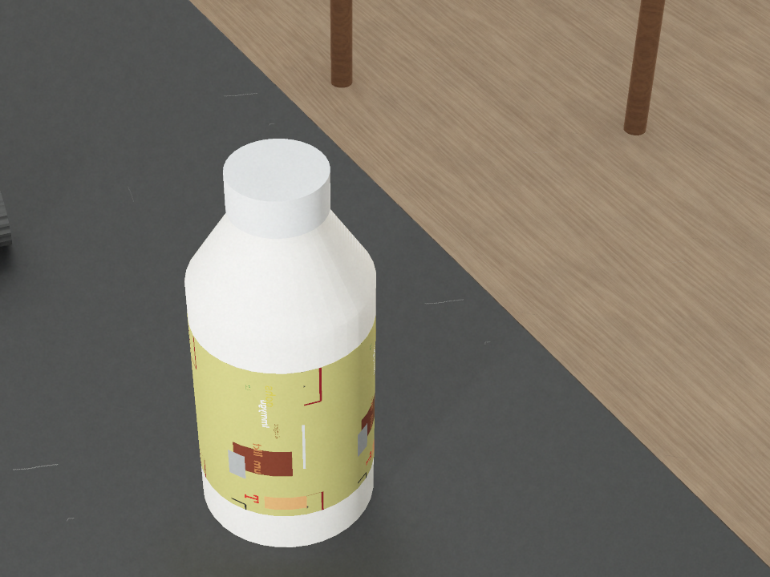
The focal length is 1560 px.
Operator: Straight-line distance, the bottle at (283, 353) to point (62, 526), in cm?
Robot: 11.3 centimeters
Operator: what depth is the bottle at (283, 353) at
[cm]
Robot: 44.3 centimeters
Operator: Which is nearer to us in this shot, point (450, 159) or point (620, 522)?
Robot: point (620, 522)
Operator: I'd like the distance from the camera to point (24, 382). [cm]
Robot: 55.4 centimeters
Operator: Point (632, 358) is how far from the camera, in cm?
Robot: 161.6 centimeters
Operator: Depth reading at point (62, 526), in cm?
Robot: 50.3 centimeters
